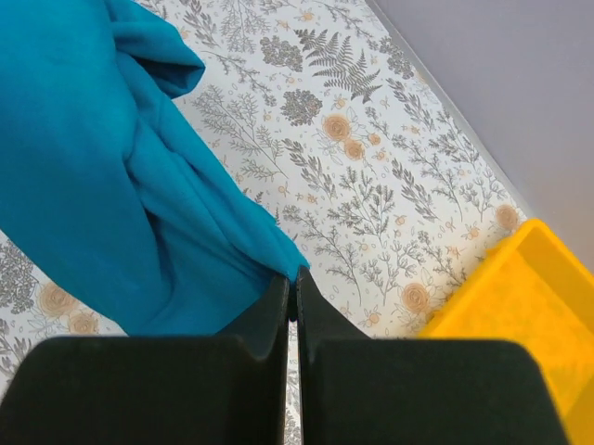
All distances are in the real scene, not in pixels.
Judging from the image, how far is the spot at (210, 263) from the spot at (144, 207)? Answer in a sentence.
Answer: The spot at (210, 263) and the spot at (144, 207) sit about 3.5 centimeters from each other.
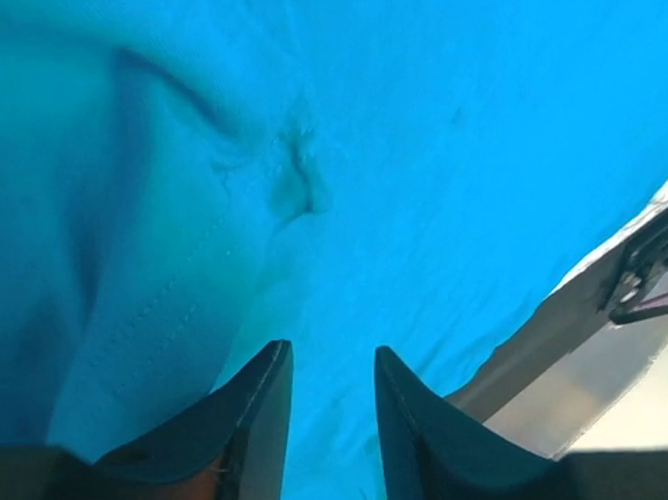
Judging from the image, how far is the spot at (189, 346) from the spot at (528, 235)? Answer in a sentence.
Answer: The spot at (189, 346) and the spot at (528, 235) sit about 18.3 centimeters from each other.
